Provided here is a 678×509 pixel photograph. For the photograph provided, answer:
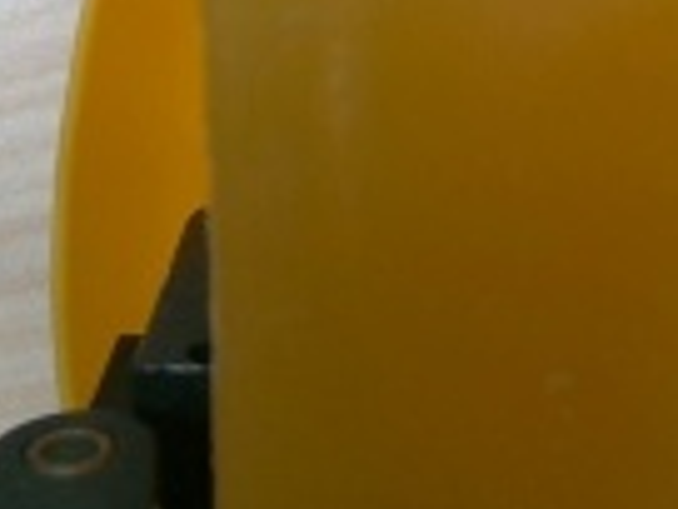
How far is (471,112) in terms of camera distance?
2.03 inches

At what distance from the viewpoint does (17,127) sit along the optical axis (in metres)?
0.16

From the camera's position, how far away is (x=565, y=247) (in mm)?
53

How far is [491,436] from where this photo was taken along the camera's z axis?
57 millimetres

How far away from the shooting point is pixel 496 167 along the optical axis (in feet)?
0.17

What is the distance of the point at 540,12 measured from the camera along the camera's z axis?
0.163 feet

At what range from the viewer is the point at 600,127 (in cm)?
5.1

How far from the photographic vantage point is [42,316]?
16.4 cm
